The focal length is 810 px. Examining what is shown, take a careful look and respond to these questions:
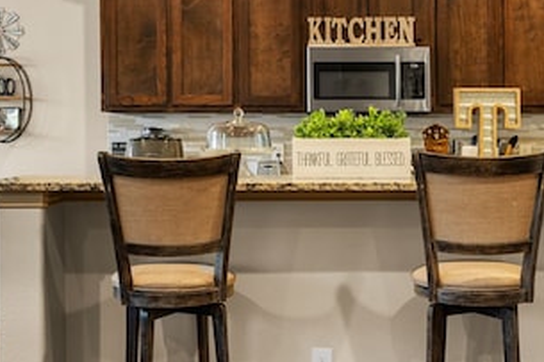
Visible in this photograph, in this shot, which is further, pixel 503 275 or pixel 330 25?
pixel 330 25

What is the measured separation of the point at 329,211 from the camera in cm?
301

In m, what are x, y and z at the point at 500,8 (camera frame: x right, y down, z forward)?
(1.41, -1.07, 4.87)

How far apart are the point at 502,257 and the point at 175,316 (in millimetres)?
1234

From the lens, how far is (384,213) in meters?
3.00

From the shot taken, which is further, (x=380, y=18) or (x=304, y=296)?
(x=380, y=18)

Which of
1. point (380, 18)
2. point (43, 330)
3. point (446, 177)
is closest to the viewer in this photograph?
point (446, 177)

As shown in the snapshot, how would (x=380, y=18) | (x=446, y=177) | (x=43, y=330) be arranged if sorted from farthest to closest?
1. (x=380, y=18)
2. (x=43, y=330)
3. (x=446, y=177)

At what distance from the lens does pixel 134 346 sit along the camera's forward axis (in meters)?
2.89

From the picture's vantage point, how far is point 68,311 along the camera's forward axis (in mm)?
3116

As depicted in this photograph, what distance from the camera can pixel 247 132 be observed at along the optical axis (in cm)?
335

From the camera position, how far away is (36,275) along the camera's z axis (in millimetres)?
2902

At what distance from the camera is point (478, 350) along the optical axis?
2987 mm

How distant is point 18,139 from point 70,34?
2.49 feet

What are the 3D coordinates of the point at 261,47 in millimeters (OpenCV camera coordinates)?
(-64, -825, 4970)

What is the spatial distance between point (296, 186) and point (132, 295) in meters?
0.63

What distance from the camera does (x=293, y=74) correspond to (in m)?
4.95

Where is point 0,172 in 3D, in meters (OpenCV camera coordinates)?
(-1.74, -0.06, 5.40)

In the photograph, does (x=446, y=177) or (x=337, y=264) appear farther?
(x=337, y=264)

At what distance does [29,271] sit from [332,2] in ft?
9.05

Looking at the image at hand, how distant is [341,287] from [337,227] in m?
0.23

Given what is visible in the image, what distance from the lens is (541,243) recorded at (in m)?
2.96

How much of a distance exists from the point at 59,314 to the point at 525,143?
331 centimetres
